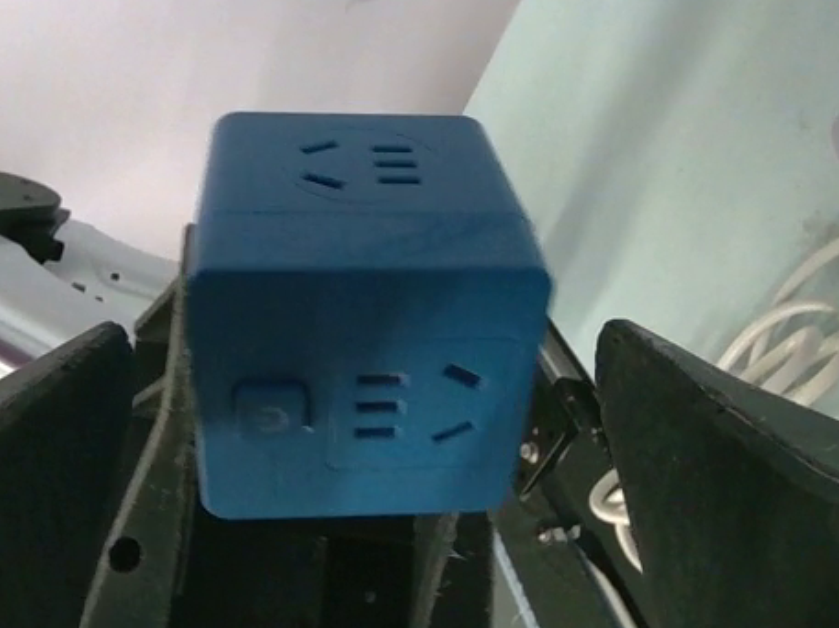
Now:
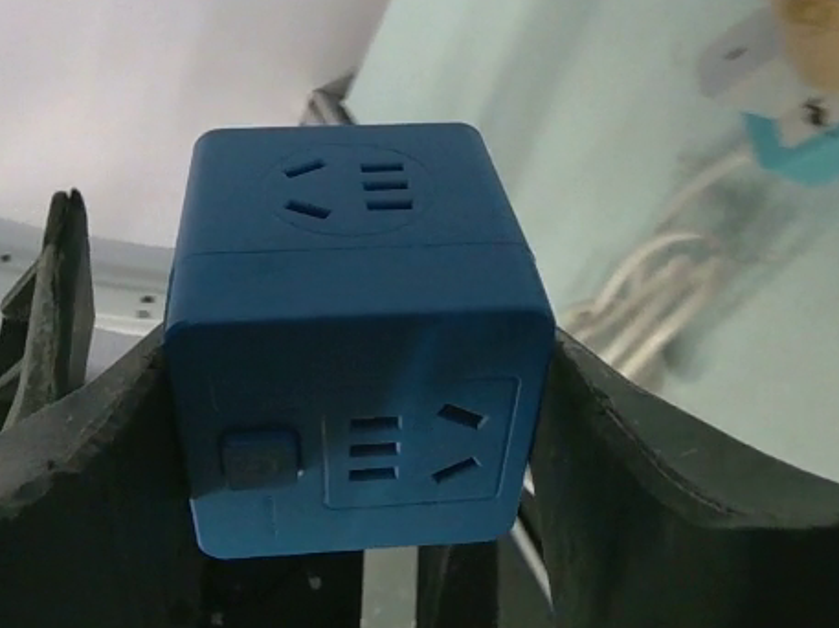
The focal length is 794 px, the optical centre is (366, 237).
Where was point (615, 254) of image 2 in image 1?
[732, 322]
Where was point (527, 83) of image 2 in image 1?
[637, 144]
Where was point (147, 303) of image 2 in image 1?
hidden
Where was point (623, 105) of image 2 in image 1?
[741, 169]
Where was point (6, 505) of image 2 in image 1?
on the gripper
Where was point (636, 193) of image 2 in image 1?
[755, 260]
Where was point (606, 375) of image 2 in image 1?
on the gripper
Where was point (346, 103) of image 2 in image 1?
hidden
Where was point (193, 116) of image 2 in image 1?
hidden
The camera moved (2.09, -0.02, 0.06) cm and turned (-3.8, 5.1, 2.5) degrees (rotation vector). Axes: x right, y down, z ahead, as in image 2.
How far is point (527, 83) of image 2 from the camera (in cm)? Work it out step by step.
Same point in image 1: (637, 144)
Lens distortion: small
With the camera's turn undone = (637, 144) rotated by (3.8, -5.1, -2.5) degrees = (557, 83)
Parallax in x = 557 - 527 = 30 px
Pixels from centre = 557 - 366 = 191 px
Depth = (focal length × move right - pixels from centre × move ahead) / parallax = (794 × 2.09 - 191 × 0.06) / 30 = (1659.46 - 11.46) / 30 = 1648 / 30 = 54.9 cm
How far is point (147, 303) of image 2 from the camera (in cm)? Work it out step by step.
Same point in image 1: hidden, so can't triangulate
Depth by eye ≈ 48.6 cm
